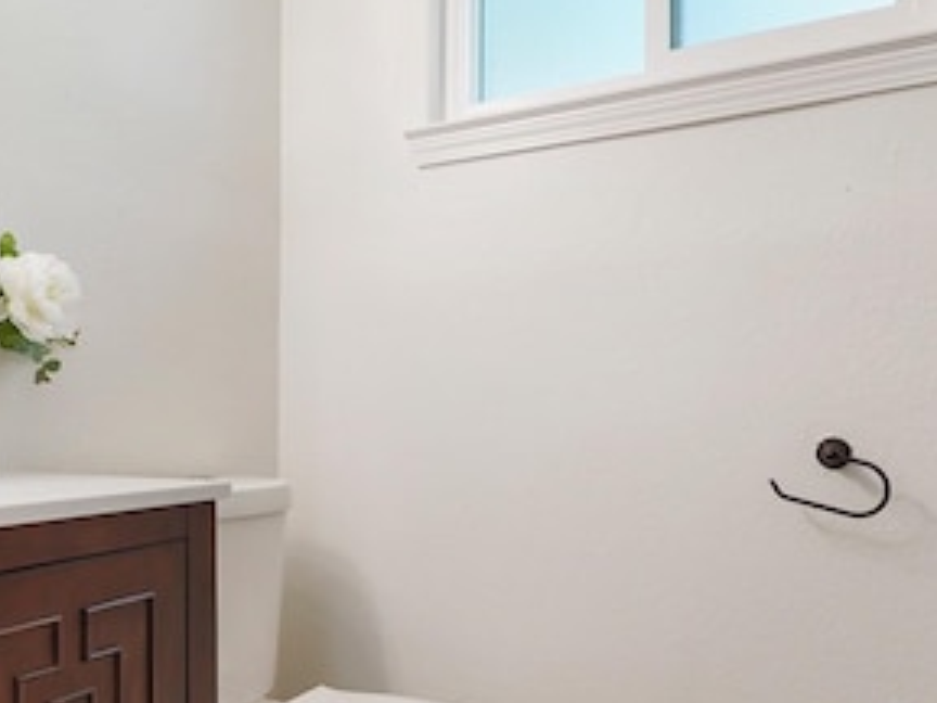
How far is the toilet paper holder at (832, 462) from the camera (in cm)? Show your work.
Opposite edges: (770, 479), (881, 514)
Actual size ≈ 19.2 cm
Size in pixels = √((881 - 770)² + (514 - 479)²) = 116 px
Focal length ≈ 890 px
Depth = focal length · actual size / size in pixels = 890 · 19.2 / 116 = 147.3 cm
